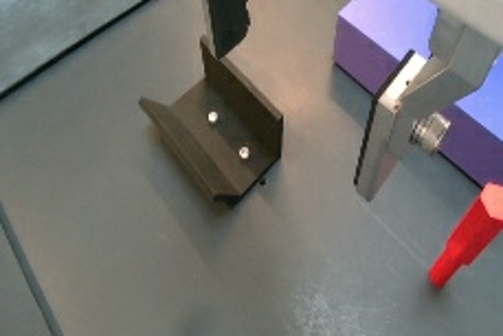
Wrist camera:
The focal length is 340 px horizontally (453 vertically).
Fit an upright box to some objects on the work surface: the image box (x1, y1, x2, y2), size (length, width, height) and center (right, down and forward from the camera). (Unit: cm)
1. black metal bracket: [138, 37, 283, 204], [12.5, 8.7, 4.6], [-4.2, -3.1, 34.9] cm

